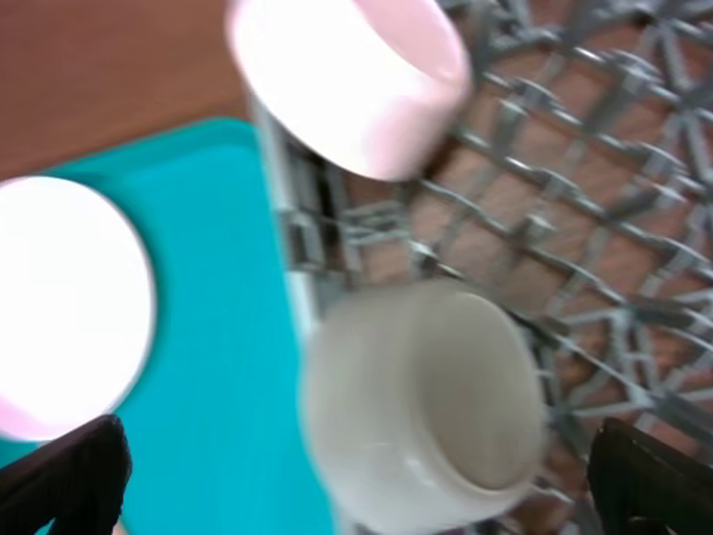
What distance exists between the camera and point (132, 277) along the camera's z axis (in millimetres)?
337

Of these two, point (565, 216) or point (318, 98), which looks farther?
point (565, 216)

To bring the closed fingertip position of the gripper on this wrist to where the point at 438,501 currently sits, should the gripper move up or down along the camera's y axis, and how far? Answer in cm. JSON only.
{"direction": "down", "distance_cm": 5.1}

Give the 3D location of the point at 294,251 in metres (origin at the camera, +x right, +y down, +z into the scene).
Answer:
(-0.028, -0.007, 0.223)

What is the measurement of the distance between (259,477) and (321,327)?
0.537 feet

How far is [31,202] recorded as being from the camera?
1.148ft

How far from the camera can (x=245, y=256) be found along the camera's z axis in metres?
0.329

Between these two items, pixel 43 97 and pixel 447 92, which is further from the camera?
pixel 43 97

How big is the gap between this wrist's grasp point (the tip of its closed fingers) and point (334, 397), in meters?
0.099

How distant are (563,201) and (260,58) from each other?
0.189 m

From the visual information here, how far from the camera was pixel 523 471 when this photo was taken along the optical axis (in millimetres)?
194

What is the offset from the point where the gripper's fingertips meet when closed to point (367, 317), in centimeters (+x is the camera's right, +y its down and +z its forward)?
(0.5, -1.4, 10.3)

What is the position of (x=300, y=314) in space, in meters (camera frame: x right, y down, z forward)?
(-0.025, 0.021, 0.218)

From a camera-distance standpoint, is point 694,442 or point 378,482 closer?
point 378,482

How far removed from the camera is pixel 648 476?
0.076 m

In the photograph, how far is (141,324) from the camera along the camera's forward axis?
33.3cm

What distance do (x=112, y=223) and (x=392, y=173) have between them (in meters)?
0.216

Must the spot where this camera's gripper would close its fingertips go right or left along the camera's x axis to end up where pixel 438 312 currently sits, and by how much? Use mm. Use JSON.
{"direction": "right", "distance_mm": 34}

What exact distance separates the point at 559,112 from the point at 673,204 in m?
0.082

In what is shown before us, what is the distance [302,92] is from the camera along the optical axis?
19.3cm

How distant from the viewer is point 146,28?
0.357m

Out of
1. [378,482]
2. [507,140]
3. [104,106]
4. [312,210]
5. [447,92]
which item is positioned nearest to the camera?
[378,482]

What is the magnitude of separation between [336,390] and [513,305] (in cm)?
13.9

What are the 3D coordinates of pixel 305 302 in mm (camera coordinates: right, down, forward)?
(-23, 16, 217)

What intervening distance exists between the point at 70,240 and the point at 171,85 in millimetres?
135

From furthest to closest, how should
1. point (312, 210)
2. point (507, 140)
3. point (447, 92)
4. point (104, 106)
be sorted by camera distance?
1. point (104, 106)
2. point (507, 140)
3. point (312, 210)
4. point (447, 92)

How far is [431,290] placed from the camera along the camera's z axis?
0.203 meters
